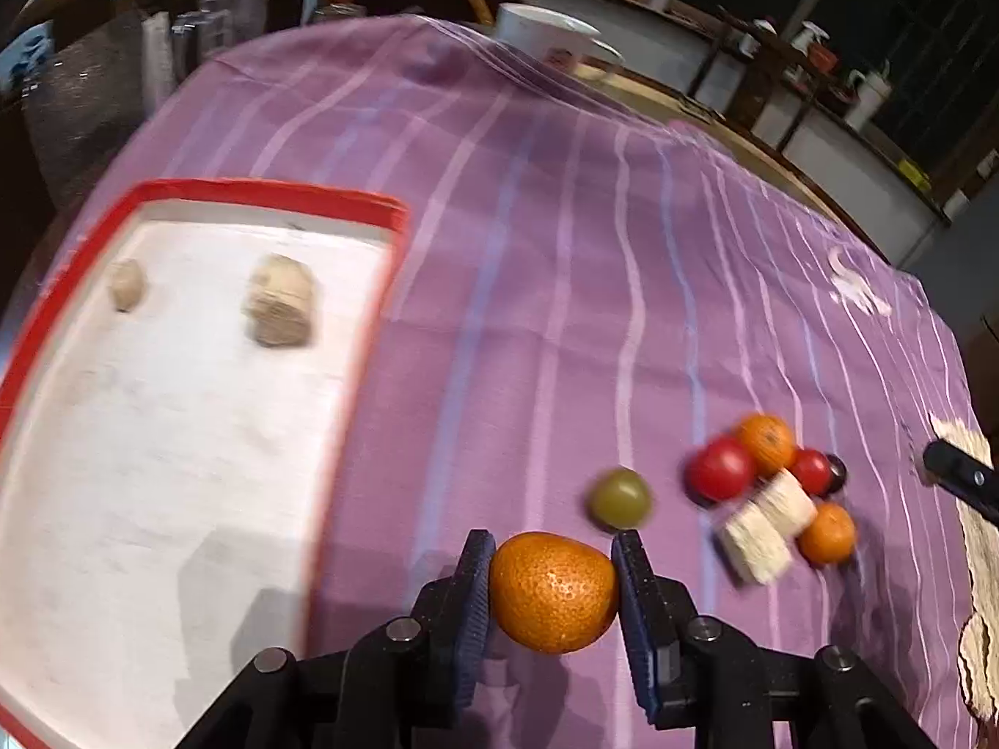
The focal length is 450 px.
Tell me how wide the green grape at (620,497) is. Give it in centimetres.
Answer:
2.8 centimetres
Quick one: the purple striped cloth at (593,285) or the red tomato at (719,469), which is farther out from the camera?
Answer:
the purple striped cloth
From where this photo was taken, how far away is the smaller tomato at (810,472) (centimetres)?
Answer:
21.8 centimetres
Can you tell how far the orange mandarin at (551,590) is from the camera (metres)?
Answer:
0.099 metres
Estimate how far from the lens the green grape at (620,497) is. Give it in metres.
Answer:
0.181 metres
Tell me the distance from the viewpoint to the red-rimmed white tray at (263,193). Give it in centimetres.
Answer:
19.2 centimetres
